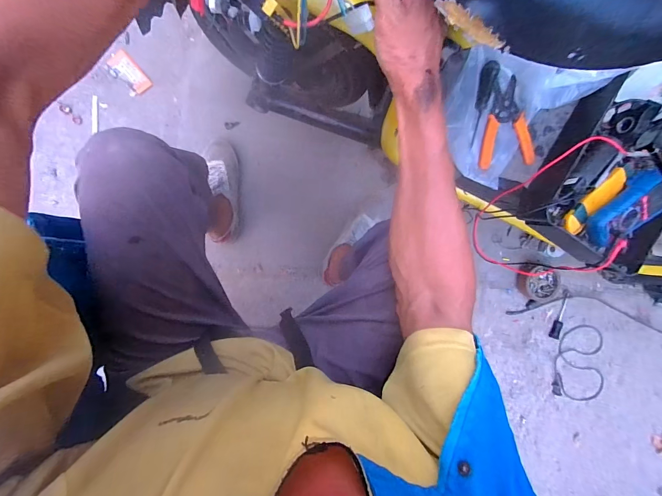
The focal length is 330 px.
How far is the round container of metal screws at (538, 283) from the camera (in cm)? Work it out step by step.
Edge pixels: (515, 282), (560, 282)
Actual size ≈ 13.0 cm
Apparent size = 560 − 515 = 45 px
Distance from the camera = focal length × actual size ÷ apparent size = 330 × 13.0 ÷ 45 = 95.3 cm
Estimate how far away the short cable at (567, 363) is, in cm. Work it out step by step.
Edge pixels: (578, 324), (578, 402)
Actual size ≈ 24.0 cm
Apparent size = 402 − 324 = 78 px
Distance from the camera = focal length × actual size ÷ apparent size = 330 × 24.0 ÷ 78 = 101.5 cm
